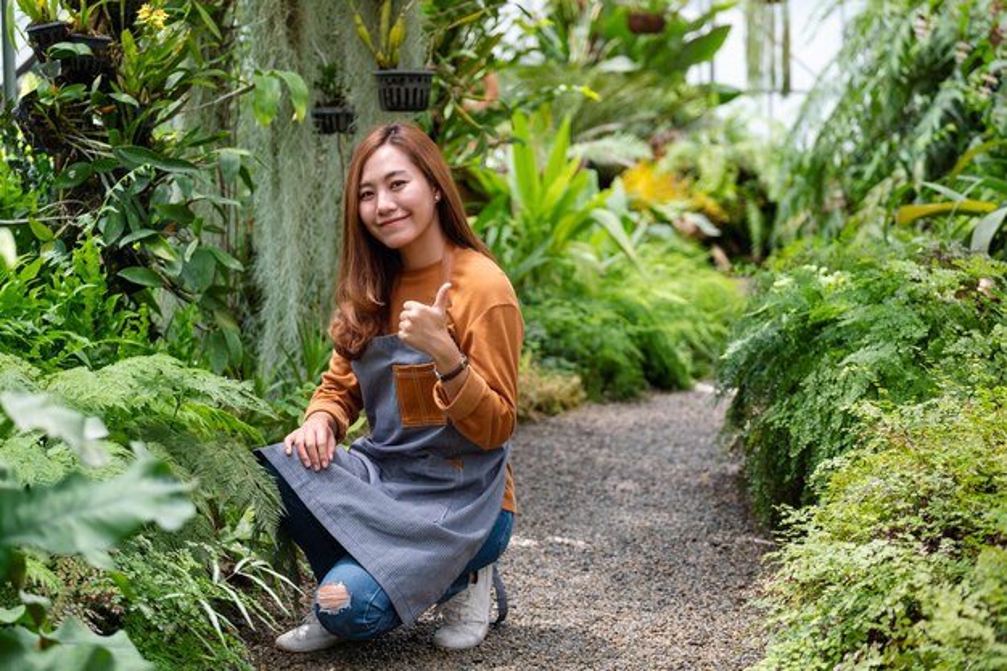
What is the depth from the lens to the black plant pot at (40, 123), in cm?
324.0
